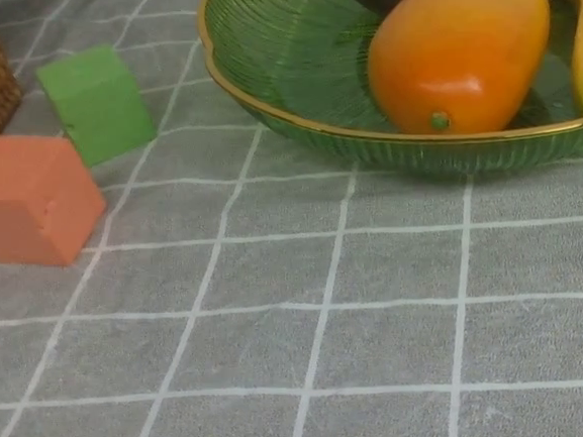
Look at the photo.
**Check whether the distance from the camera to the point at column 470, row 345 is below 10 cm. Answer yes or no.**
no

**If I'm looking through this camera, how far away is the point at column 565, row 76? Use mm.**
I'd say 404 mm.

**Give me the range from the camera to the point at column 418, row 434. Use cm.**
Approximately 27.1 cm.

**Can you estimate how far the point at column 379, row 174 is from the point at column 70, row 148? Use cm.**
Around 12.1 cm.

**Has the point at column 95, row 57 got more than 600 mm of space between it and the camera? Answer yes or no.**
no

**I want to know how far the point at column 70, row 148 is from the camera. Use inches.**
The point at column 70, row 148 sits about 14.9 in away.

